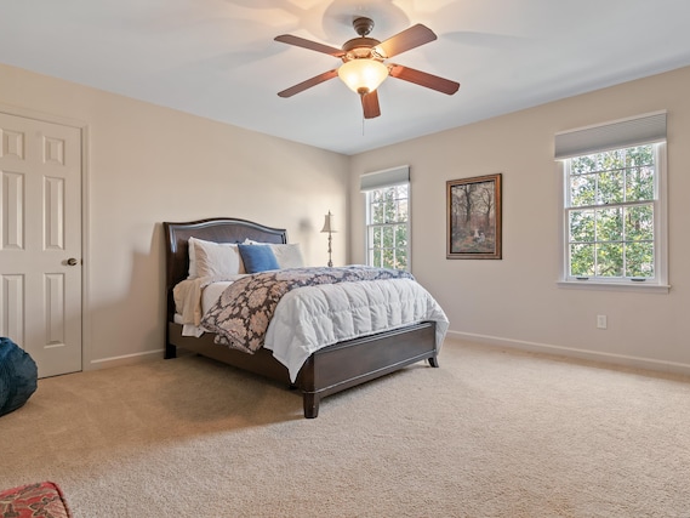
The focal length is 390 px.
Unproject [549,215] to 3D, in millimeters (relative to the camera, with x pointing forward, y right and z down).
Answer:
(3836, 2019, -429)

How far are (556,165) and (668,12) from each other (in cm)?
155

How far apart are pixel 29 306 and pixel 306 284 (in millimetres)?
2328

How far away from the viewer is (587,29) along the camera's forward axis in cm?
256

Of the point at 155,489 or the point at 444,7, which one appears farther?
the point at 444,7

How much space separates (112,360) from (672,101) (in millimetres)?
5272

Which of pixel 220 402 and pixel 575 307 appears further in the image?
pixel 575 307

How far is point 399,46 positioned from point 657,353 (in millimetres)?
3199

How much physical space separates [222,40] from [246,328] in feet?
6.48

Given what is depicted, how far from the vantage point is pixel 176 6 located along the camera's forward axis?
238 centimetres

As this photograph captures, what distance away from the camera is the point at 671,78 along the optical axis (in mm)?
3151

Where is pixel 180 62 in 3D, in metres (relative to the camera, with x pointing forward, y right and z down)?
(3.06, -1.26, -1.51)

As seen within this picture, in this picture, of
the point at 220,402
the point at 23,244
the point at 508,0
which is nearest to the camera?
the point at 508,0

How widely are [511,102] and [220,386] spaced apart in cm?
367

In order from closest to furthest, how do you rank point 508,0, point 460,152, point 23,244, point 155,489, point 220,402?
point 155,489, point 508,0, point 220,402, point 23,244, point 460,152

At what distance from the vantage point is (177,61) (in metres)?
3.04

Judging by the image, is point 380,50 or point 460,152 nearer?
point 380,50

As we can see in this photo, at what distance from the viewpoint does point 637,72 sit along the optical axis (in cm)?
318

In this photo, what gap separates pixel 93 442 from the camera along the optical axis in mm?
2120

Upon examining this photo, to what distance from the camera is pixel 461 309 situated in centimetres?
454

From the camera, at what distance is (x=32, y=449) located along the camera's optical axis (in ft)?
6.69

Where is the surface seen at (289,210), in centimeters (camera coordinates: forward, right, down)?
(505, -71, -62)

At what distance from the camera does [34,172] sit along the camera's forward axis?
3224 millimetres
